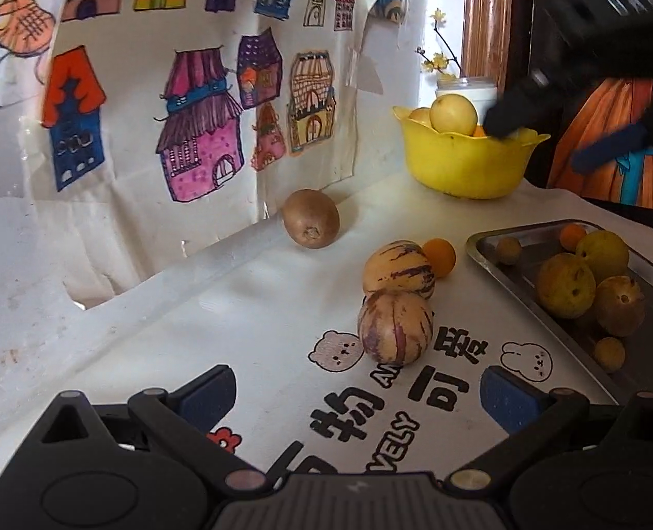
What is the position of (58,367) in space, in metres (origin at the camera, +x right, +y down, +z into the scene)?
(-0.181, 0.066, 0.205)

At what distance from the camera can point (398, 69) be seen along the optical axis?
19.29 inches

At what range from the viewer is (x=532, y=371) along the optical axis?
224 millimetres

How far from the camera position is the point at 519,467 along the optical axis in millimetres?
58

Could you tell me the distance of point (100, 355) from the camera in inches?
8.99

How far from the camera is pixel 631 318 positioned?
8.81 inches

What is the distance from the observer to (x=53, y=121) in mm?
164

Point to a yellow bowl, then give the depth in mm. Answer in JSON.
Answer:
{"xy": [463, 166], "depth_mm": 432}

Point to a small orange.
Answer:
(440, 256)

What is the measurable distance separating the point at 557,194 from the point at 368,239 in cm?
35.0

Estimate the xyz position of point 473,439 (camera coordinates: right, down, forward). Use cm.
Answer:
(7.9, 9.5, 18.3)

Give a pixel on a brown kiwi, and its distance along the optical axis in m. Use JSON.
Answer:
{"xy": [311, 217], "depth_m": 0.338}

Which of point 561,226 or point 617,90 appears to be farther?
point 617,90

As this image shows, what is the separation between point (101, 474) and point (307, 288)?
0.840ft

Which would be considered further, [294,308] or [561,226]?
[561,226]

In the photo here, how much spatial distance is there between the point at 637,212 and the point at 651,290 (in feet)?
2.414

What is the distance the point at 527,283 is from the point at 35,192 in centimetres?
37.8

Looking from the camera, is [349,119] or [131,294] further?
[349,119]

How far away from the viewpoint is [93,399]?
0.641 ft

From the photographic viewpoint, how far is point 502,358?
237 mm
